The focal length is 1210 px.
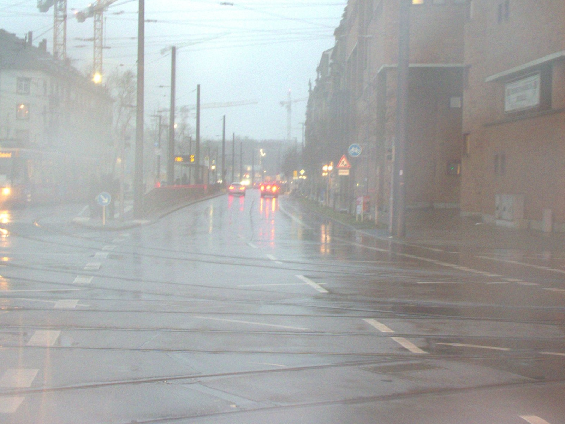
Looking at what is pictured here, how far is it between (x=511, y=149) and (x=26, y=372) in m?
44.7

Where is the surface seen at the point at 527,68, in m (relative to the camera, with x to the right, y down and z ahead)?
(10.19, -5.94, 50.34)

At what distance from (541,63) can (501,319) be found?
3519 centimetres

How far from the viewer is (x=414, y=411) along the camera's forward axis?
8.39 meters

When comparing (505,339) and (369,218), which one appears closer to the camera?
(505,339)

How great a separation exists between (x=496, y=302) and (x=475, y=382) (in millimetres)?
6200

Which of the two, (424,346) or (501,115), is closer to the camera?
(424,346)

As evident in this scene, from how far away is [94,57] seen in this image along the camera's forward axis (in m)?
36.6

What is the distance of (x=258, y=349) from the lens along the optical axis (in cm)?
1145

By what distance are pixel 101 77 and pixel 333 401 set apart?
2902 centimetres

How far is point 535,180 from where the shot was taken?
48537mm

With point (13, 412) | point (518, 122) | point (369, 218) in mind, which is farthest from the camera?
point (369, 218)

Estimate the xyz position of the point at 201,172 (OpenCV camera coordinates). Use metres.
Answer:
(-2.47, -1.21, 37.11)

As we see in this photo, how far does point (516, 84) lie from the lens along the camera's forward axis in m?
53.9

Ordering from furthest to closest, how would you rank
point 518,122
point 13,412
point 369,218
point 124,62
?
point 369,218
point 518,122
point 124,62
point 13,412

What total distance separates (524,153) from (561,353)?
39592 millimetres

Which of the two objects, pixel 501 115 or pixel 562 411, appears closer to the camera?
pixel 562 411

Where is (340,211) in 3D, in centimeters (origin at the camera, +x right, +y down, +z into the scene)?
(335, -6, 7014)

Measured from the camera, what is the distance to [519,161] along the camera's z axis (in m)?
51.4

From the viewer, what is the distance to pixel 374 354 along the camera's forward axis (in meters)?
11.3

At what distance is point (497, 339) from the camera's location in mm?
12435

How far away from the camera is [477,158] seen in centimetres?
5969

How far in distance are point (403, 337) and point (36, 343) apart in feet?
12.2
